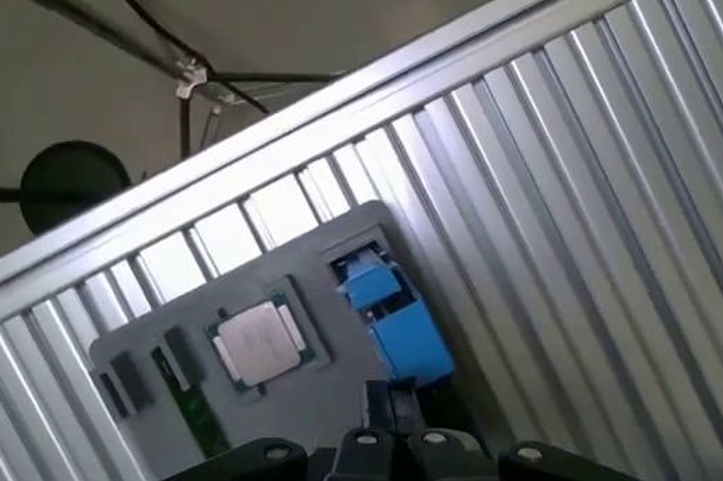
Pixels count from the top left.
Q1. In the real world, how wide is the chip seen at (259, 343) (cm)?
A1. About 4.8 centimetres.

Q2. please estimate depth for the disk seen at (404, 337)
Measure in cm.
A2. About 18.5 centimetres.

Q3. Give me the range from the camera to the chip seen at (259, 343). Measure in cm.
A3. About 32.2 centimetres.

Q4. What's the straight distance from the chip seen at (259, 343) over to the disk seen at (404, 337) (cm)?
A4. About 15.6 centimetres.

